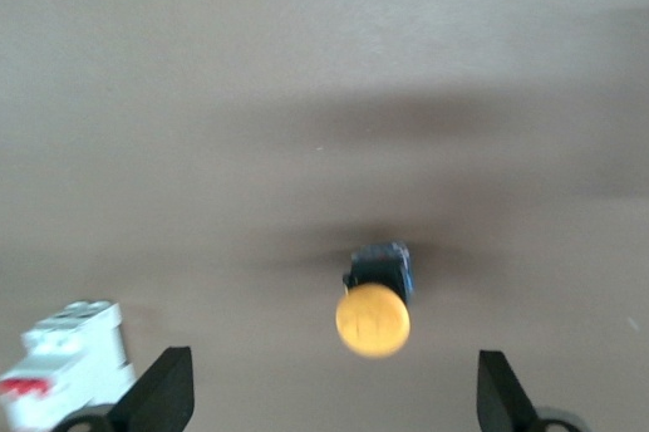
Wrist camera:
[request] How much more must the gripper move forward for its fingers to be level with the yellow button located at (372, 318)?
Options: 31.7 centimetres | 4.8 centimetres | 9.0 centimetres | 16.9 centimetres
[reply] 9.0 centimetres
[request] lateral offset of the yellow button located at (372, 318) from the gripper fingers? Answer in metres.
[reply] Right: 0.012 metres
